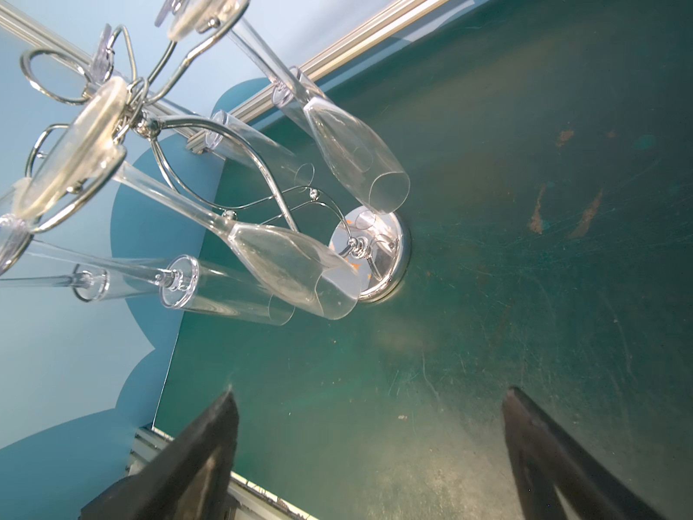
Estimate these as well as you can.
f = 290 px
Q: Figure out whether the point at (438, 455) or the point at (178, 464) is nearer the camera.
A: Pretty sure it's the point at (178, 464).
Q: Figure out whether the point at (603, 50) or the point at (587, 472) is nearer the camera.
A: Pretty sure it's the point at (587, 472).
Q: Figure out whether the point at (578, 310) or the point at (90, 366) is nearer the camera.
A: Pretty sure it's the point at (578, 310).
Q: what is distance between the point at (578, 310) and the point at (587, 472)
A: It's about 10.7 inches.
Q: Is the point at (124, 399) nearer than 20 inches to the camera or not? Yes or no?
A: No.
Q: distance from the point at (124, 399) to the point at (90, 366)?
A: About 4.2 inches.
